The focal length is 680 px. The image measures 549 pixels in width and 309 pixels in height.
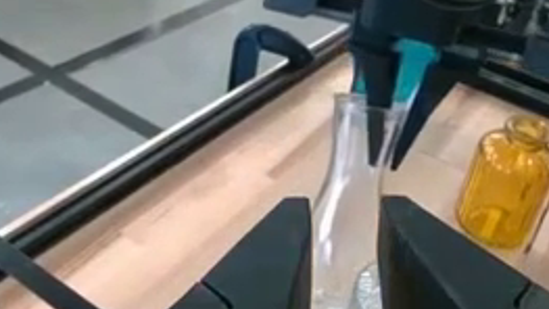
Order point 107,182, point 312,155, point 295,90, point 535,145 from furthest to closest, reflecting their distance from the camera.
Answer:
point 295,90 → point 312,155 → point 107,182 → point 535,145

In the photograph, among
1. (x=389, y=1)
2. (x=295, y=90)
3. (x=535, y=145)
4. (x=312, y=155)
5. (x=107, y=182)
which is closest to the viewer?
(x=389, y=1)

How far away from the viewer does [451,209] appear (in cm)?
61.2

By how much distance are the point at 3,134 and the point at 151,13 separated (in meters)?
1.030

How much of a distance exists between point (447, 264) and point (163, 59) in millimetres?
2565

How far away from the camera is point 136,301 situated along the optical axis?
502 millimetres

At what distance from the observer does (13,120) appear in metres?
2.134

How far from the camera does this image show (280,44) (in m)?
0.790

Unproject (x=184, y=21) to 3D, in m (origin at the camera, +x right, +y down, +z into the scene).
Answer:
(-0.382, -0.570, 2.876)

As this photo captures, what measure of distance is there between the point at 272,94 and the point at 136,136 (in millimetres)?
1449

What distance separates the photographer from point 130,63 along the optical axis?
2.517 meters

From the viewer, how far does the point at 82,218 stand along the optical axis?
0.560 m

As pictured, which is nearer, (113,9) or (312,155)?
(312,155)

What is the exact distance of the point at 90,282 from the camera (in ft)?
1.681

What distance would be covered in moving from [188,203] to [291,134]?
15.3cm

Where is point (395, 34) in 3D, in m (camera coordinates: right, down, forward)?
(0.066, -0.065, 0.361)

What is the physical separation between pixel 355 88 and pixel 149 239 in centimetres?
24.1

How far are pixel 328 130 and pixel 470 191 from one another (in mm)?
212

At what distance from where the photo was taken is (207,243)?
1.842 feet

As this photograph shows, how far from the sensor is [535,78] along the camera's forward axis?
33.33 inches

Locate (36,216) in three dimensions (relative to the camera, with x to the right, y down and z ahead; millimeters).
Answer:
(-187, 48, 539)

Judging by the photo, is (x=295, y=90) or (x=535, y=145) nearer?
(x=535, y=145)
